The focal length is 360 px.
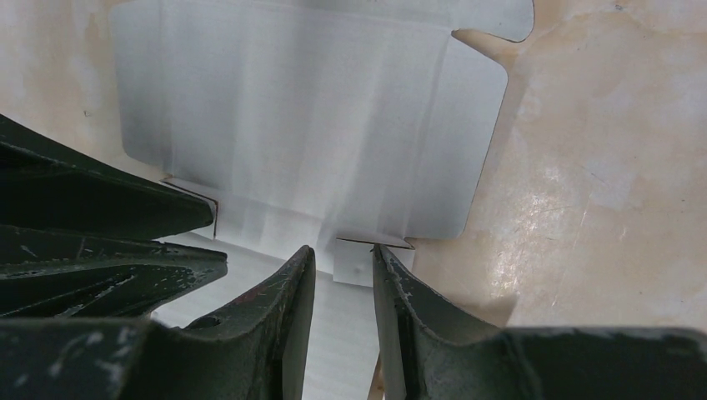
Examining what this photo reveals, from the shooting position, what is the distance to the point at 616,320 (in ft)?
0.447

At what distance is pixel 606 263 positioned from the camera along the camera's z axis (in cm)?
13.2

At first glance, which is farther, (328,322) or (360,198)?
(328,322)

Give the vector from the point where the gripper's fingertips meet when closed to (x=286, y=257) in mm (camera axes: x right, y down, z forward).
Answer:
(-27, 4, 16)

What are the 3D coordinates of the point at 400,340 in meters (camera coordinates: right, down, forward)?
(0.010, 0.029, 0.075)

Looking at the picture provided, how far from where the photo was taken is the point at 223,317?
76 mm

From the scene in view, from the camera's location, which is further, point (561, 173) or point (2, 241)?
point (561, 173)

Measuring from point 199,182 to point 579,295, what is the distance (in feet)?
0.545

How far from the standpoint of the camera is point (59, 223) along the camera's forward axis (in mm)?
129

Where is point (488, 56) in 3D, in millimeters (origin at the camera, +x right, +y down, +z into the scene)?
(47, -51, 124)

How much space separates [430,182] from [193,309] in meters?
0.136

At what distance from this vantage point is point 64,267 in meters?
0.099

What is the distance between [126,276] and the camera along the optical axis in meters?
0.116

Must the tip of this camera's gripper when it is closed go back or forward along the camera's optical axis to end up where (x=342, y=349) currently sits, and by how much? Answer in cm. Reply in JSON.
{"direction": "forward", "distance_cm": 2.2}

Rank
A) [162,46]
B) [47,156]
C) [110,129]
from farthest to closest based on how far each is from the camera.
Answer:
1. [110,129]
2. [162,46]
3. [47,156]

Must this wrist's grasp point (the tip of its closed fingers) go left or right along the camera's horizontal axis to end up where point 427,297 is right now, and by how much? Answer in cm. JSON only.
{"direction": "right", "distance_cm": 2.2}

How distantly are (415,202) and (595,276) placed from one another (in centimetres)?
7.2

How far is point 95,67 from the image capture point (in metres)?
0.167

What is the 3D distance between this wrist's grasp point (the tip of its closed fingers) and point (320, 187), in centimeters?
2.9

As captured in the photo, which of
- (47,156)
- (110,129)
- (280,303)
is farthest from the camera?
(110,129)

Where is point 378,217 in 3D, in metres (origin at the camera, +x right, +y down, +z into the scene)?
(0.010, 0.006, 0.148)

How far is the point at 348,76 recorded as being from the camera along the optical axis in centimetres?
13.5

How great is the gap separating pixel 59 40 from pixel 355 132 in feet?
0.497

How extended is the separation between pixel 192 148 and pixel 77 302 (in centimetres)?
7.6

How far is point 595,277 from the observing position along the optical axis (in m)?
0.134

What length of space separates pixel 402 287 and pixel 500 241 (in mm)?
62

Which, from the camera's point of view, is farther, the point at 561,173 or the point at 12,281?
the point at 561,173
